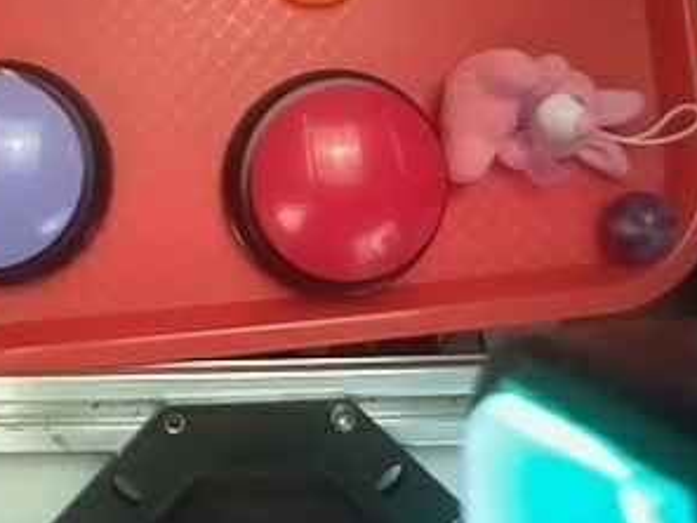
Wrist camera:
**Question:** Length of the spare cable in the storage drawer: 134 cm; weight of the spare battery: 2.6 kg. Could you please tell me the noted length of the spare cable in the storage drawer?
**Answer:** The noted length of the spare cable is 134 cm.

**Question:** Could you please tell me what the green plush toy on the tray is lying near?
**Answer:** The plush toy is actually pink, and it is lying near a small round ball and a dome-shaped button.

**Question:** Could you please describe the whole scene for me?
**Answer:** A red tray with a textured surface holds several items, including dome-shaped buttons, a pink plush toy with a cord loop and a small dark purple ball. Below the tray are a metal rail and a black bracket with screws. A blurry dark object with a bright teal area fills the lower right corner.

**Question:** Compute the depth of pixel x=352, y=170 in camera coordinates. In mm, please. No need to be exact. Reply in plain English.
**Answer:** Maybe 284 mm.

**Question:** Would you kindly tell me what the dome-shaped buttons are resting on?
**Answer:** The dome-shaped buttons are resting on the red tray.

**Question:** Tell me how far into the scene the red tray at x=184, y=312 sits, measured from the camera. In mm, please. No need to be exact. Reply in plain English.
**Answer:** Approximately 304 mm.

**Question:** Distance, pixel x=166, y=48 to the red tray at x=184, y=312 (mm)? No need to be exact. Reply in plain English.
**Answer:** I'd say 105 mm.

